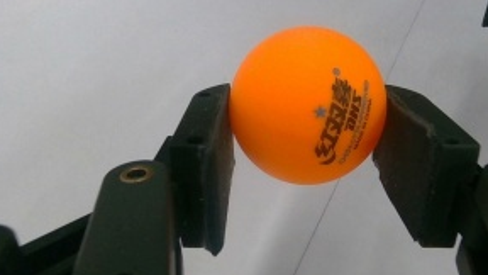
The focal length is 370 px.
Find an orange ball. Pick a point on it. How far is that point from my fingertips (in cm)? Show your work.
Where the fingertips would meet: at (297, 131), depth ~ 10.8 cm
Orange ball: at (307, 99), depth ~ 7.1 cm
Ahead = object depth - fingertip depth = 7.1 - 10.8 = -3.7 cm
Right of the fingertips ~ 0.0 cm
Down from the fingertips ~ -0.5 cm
Distance = sqrt(ahead**2 + right**2 + down**2) = sqrt((-3.7)**2 + 0.0**2 + (-0.5)**2) = 3.7 cm
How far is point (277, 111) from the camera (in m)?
0.07
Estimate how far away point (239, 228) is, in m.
0.17
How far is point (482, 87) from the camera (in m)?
0.25
